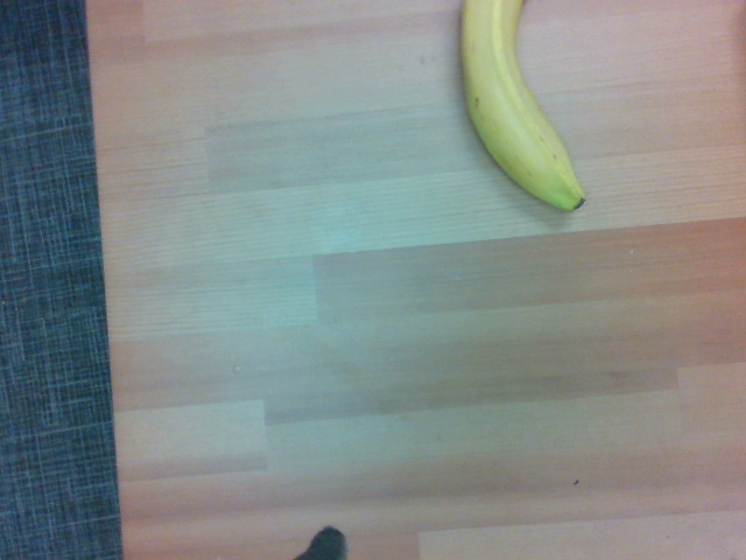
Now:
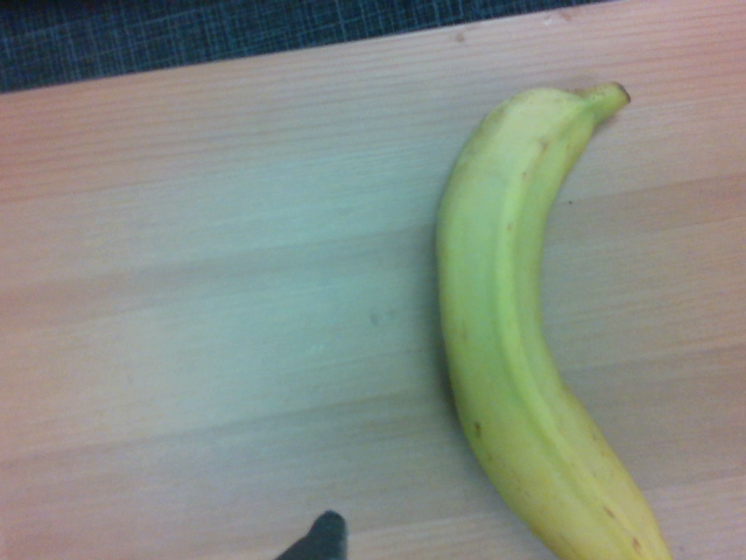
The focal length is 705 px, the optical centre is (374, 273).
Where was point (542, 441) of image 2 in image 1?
[509, 102]
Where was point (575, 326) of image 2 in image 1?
[536, 69]
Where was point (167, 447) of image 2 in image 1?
[302, 125]
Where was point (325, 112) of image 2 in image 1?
out of view
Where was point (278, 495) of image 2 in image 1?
[362, 155]
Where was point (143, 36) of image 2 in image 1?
out of view
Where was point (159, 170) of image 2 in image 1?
out of view
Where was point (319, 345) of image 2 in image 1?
[390, 74]
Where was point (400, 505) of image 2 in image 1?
[430, 164]
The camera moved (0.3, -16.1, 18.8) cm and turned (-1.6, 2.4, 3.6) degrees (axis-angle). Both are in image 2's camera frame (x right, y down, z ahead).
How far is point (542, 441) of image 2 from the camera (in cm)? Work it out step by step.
In image 1: (509, 102)
Lens distortion: small
With the camera's turn undone = (509, 102) rotated by (1.6, -2.4, -3.6) degrees = (468, 75)
Disparity in y = 75 - 441 = -366 px
Pixels from centre = 75 - 273 = -198 px
Depth = (focal length * move down - pixels from centre * move ahead) / disparity = (705 * (-16.1) - (-198) * 18.8) / (-366) = (-11350.5 - (-3722.4)) / (-366) = -7628.1 / (-366) = 20.8 cm
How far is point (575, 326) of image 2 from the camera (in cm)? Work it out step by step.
In image 1: (536, 69)
Lens distortion: small
With the camera's turn undone = (536, 69) rotated by (1.6, -2.4, -3.6) degrees = (493, 40)
Disparity in y = 40 - 326 = -286 px
Pixels from centre = 40 - 273 = -233 px
Depth = (focal length * move down - pixels from centre * move ahead) / disparity = (705 * (-16.1) - (-233) * 18.8) / (-286) = (-11350.5 - (-4380.4)) / (-286) = -6970.1 / (-286) = 24.4 cm
